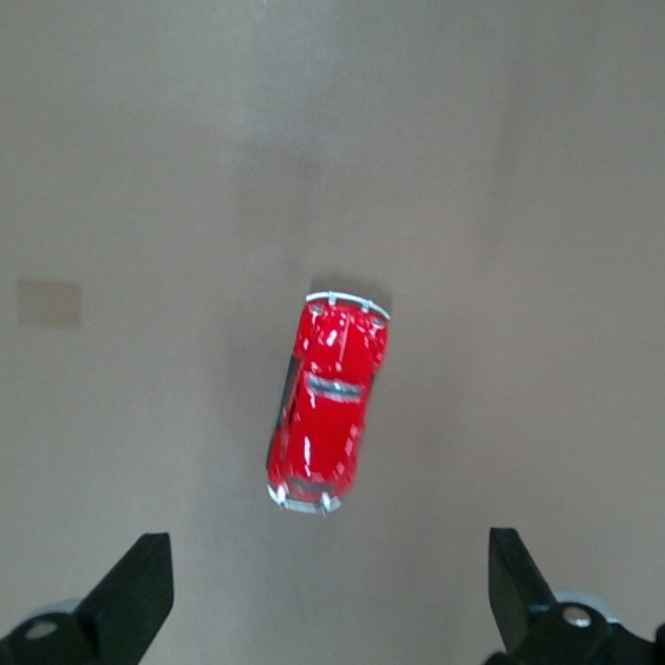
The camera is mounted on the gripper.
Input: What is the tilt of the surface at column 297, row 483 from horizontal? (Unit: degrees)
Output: 35
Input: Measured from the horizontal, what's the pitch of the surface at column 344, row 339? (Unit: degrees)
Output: 13
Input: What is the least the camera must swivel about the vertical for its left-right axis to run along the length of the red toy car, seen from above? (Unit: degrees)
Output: 76
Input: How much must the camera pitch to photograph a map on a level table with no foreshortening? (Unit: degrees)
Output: 11
